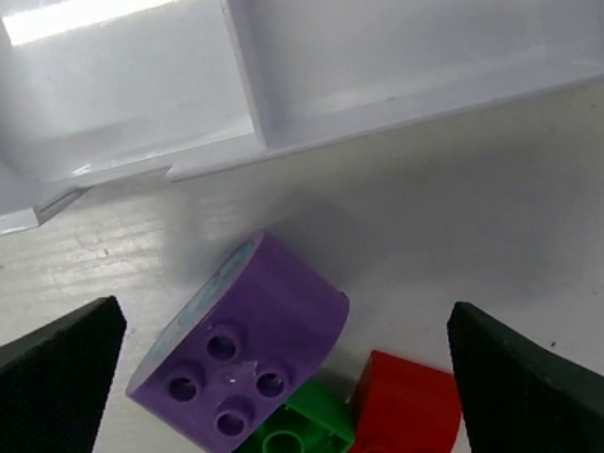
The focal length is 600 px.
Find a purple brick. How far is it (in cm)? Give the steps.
Position in the image: (252, 336)
Endpoints: (172, 425), (311, 270)
Size in pixels = √((311 - 172)² + (425 - 270)²) = 208 px
Physical size ≈ 5.5 cm
Depth = focal length × physical size / size in pixels = 600 × 5.5 / 208 = 15.9 cm
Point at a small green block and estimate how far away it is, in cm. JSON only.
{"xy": [302, 441], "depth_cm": 18.0}
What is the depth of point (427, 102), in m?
0.165
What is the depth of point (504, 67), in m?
0.161
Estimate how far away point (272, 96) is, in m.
0.162
